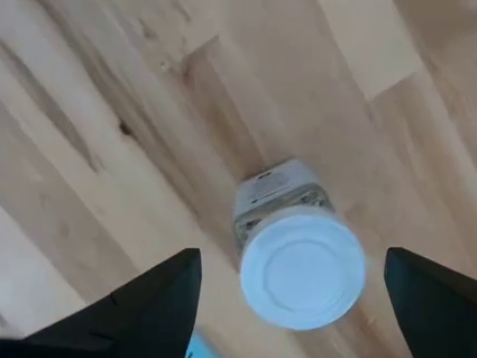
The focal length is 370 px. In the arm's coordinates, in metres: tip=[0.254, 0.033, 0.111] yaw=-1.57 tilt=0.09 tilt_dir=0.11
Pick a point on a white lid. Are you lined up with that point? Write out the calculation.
White lid: pixel (300, 267)
Where the gripper would land: (296, 239)
Gap right in the picture ≈ 0.001 m
Gap up in the picture ≈ -0.011 m
Picture right, in the arm's axes = (cos(yaw), sin(yaw)) = (cos(-1.57), sin(-1.57)) = (0.001, -1.000)
Picture up, in the arm's axes = (-sin(yaw), cos(yaw)) = (1.000, 0.001)
Move = gap right * picture right + gap up * picture up = 0.001 * (0.001, -1.000) + (-0.011) * (1.000, 0.001) = (-0.011, -0.001) m
New position = tip + move = (0.254, 0.033) + (-0.011, -0.001) = (0.243, 0.032) m
Length of the move = sqrt((-0.011)^2 + (-0.001)^2) = 0.011 m
Lined up (within 0.02 m)? 0.011 < 0.02, so yes
